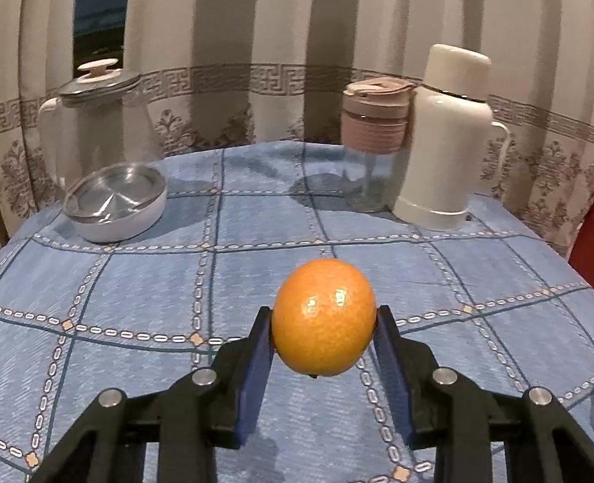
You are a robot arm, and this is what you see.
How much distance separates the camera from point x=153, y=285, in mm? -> The camera is 293 millimetres from point x=153, y=285.
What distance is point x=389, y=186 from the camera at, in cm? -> 44.4 centimetres.
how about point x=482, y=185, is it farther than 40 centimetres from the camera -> Yep.
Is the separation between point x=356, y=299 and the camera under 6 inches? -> Yep.
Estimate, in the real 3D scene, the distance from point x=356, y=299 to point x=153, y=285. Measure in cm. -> Straight line: 24.6 centimetres.
